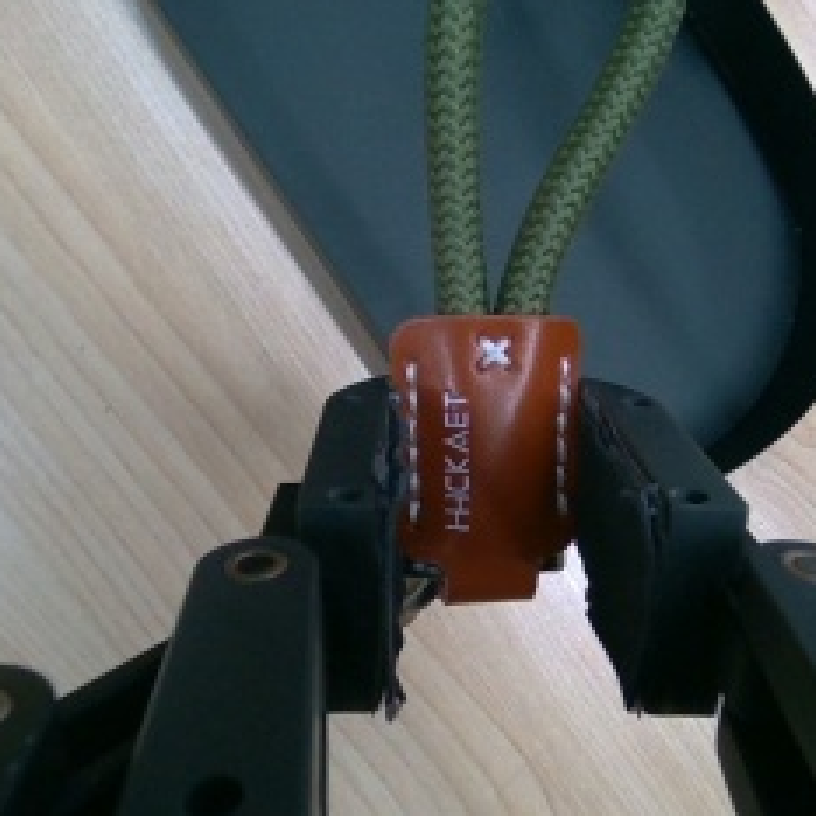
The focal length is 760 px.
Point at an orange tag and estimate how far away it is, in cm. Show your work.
Pixel: (481, 365)
Opposite edges: (483, 316), (483, 600)
Apparent span = 600 - 316 = 284 px
Physical span ~ 3.7 cm
Depth = focal length * physical span / apparent span = 760 * 3.7 / 284 = 9.9 cm
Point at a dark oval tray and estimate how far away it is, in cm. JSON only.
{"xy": [709, 285], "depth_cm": 25.9}
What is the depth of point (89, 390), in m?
0.235
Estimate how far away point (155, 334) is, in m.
0.237
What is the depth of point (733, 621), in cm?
7.4
